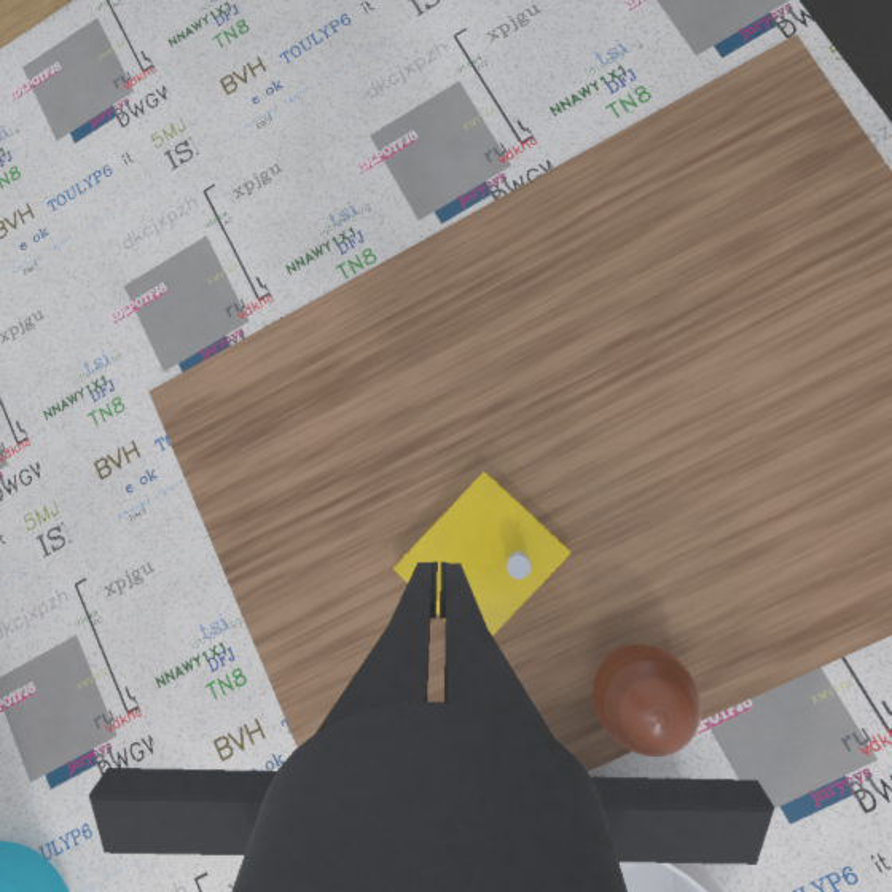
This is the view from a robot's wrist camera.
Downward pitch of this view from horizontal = 81 deg
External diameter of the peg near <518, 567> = 10 mm
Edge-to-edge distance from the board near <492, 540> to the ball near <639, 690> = 40 mm
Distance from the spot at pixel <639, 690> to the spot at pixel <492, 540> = 85 mm
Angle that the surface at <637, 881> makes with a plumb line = 90 deg
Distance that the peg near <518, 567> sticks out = 15 mm
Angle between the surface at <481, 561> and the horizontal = 0 deg
